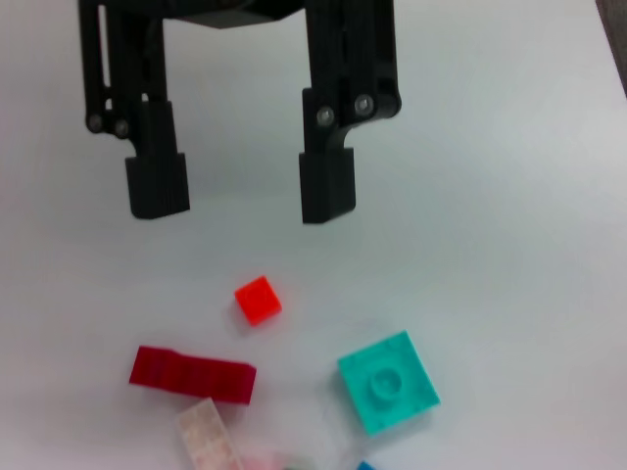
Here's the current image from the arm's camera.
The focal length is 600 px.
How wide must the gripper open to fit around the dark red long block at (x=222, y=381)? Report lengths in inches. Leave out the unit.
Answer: 0.6
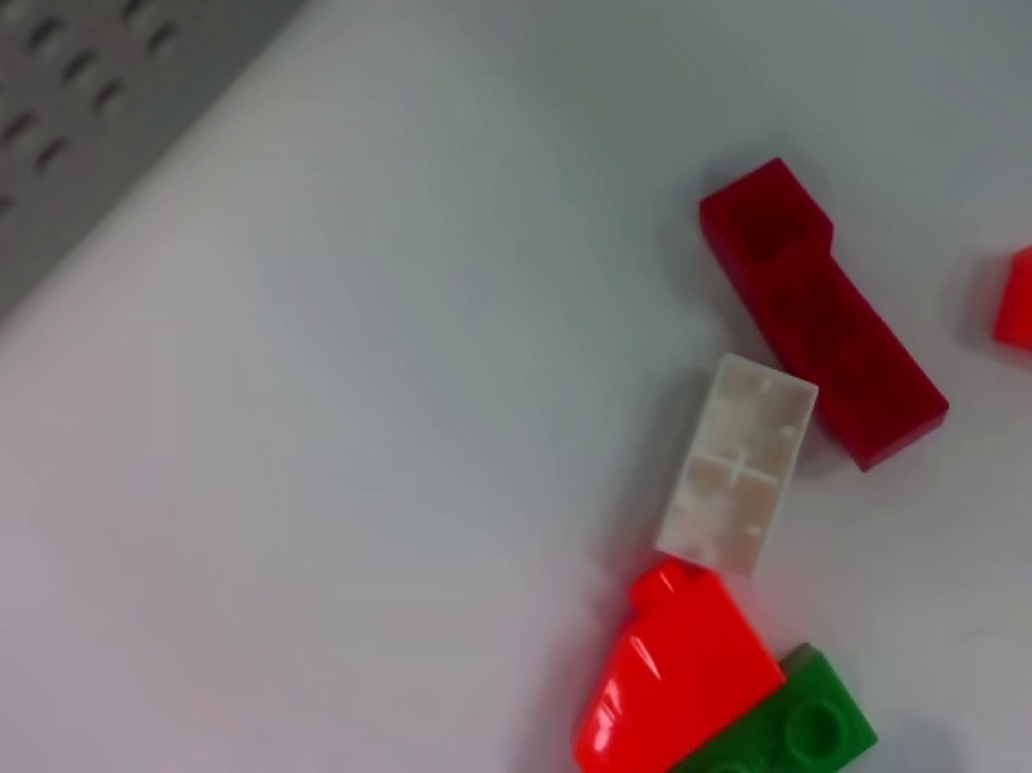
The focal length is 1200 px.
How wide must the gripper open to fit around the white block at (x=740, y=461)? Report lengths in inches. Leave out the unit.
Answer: 0.6
